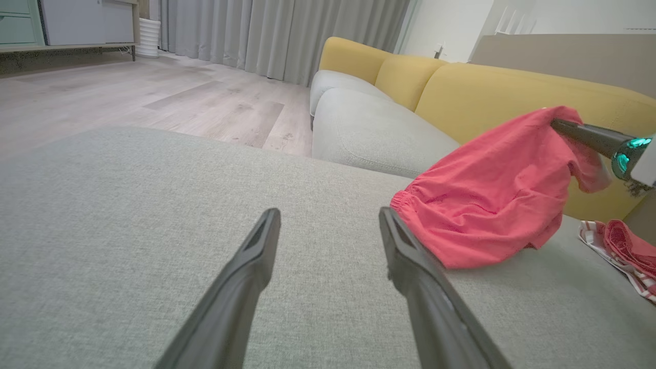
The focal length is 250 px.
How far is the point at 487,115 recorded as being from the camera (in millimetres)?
967

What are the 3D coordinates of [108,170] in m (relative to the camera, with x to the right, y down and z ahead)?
(-0.233, -0.026, 0.258)

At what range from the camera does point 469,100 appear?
109.4 cm

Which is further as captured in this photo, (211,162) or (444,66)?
(444,66)

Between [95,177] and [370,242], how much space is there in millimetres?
286

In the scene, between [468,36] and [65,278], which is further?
[468,36]

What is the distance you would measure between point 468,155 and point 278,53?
3.560 m

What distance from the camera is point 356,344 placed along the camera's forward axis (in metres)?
0.164

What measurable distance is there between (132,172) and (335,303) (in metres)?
0.252

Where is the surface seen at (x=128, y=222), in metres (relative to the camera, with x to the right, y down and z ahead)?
(-0.166, 0.022, 0.203)

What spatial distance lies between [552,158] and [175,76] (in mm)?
2692

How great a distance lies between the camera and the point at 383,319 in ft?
0.603

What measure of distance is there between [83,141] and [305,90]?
120.68 inches

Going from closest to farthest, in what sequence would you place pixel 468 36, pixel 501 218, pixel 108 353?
pixel 108 353 → pixel 501 218 → pixel 468 36

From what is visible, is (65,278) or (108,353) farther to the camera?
(65,278)

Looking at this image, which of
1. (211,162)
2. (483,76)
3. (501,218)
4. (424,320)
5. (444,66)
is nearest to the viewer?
(424,320)

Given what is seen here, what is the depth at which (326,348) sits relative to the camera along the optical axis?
0.157 metres

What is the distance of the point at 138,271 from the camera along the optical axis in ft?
0.554

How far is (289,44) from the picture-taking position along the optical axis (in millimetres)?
3237

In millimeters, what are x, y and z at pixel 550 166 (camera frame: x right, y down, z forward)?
(253, -33, 275)

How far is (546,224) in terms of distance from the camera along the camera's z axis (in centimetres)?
25.6

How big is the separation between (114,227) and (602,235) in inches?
25.31

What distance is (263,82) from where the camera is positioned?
9.806 feet
